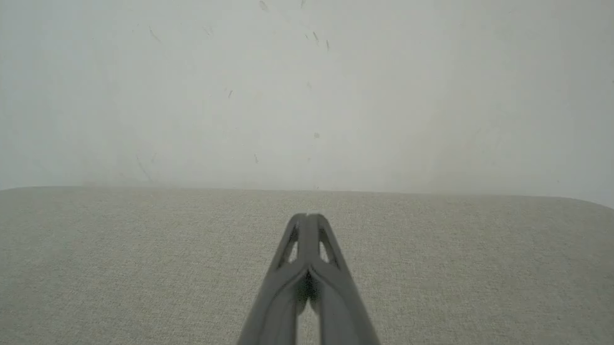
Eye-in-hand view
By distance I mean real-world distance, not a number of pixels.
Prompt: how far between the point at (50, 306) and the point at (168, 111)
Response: Approximately 15.6 inches.

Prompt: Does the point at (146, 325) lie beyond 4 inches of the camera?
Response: Yes.

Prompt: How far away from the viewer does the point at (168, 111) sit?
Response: Approximately 23.1 inches.

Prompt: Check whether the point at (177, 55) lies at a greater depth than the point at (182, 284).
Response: Yes.

